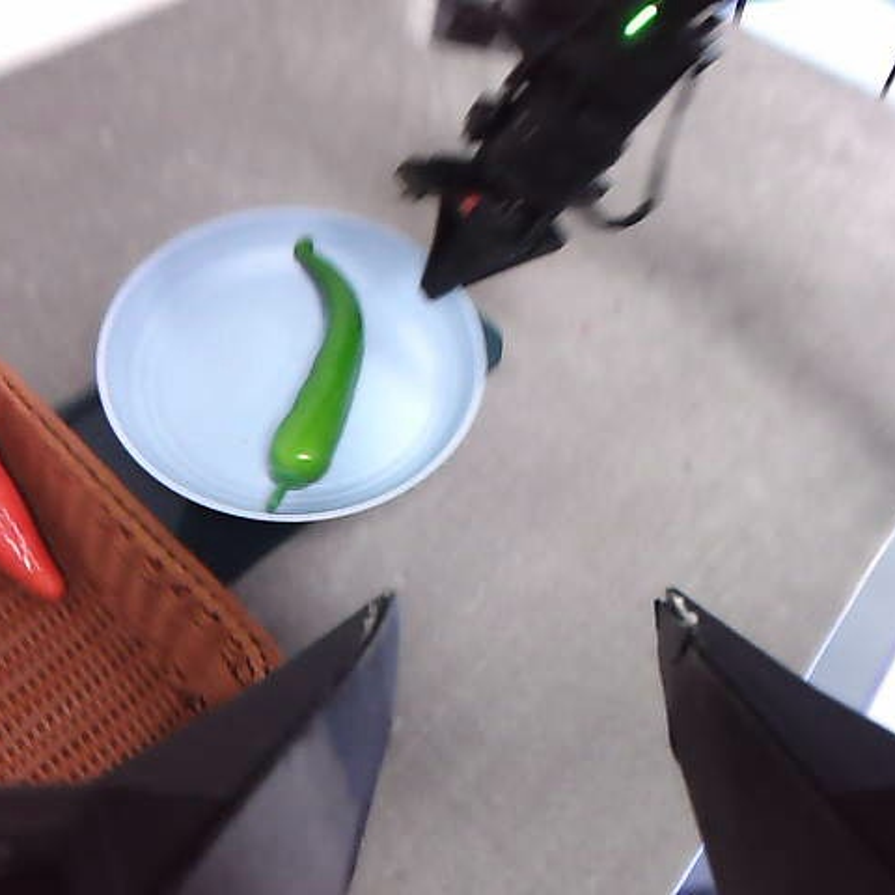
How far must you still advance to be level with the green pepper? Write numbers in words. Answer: thirty-six centimetres
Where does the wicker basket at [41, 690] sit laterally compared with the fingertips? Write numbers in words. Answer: left by twenty-four centimetres
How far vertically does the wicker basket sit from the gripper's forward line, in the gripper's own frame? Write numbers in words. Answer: down by nineteen centimetres
